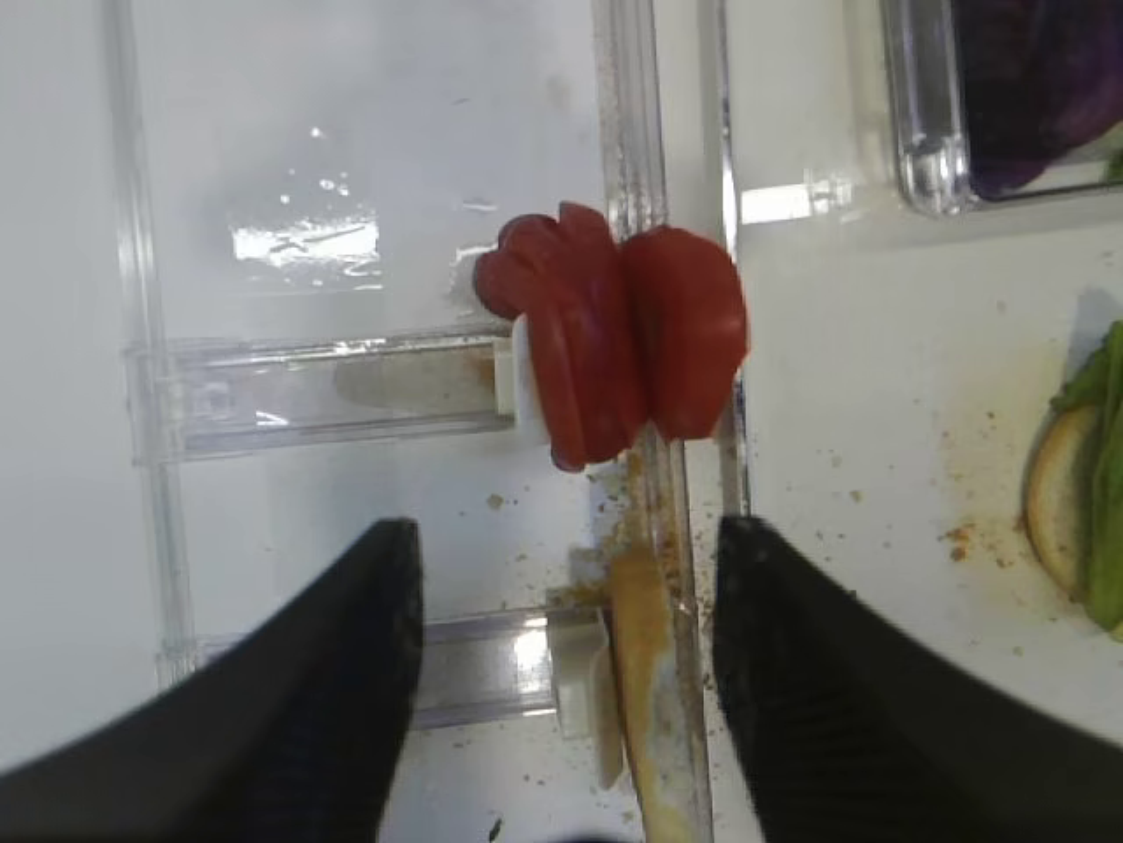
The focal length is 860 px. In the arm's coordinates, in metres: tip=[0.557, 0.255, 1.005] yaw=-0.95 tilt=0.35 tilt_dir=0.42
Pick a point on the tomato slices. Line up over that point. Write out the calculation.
Tomato slices: at (620, 336)
Spot straight below the gripper: (525, 442)
Error right in the picture ≈ 0.025 m
Error up in the picture ≈ 0.036 m
Picture right, in the arm's axes = (cos(yaw), sin(yaw)) = (cos(-0.95), sin(-0.95)) = (0.582, -0.813)
Picture up, in the arm's axes = (-sin(yaw), cos(yaw)) = (0.813, 0.582)
Move = error right · picture right + error up · picture up = 0.025 · (0.582, -0.813) + 0.036 · (0.813, 0.582) = (0.044, 0.001) m
Target = tip + move = (0.557, 0.255) + (0.044, 0.001) = (0.601, 0.256) m
Distance to move = √(0.044² + 0.001²) = 0.044 m
Lined up to begin with (within 0.02 m)? 0.044 ≥ 0.02, so no
